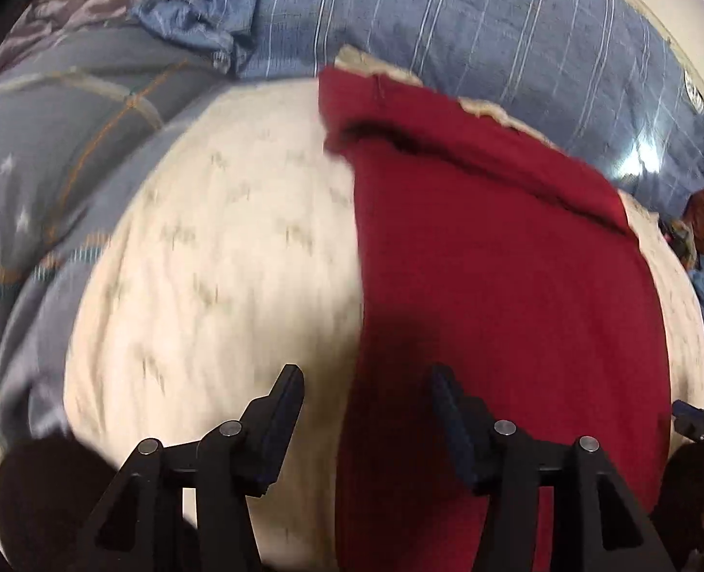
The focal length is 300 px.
Point [219, 349] and point [401, 218] differ in depth, and the closer of them is point [219, 349].
In this image, point [550, 215] is behind point [562, 463] by roughly 175 mm.
Relative to the camera, point [440, 268] sits at a depth of 166 mm.
From the lens, point [318, 486] is about 103 mm away.
The direct distance between point [562, 463] and point [401, 218] works out to 157 mm.
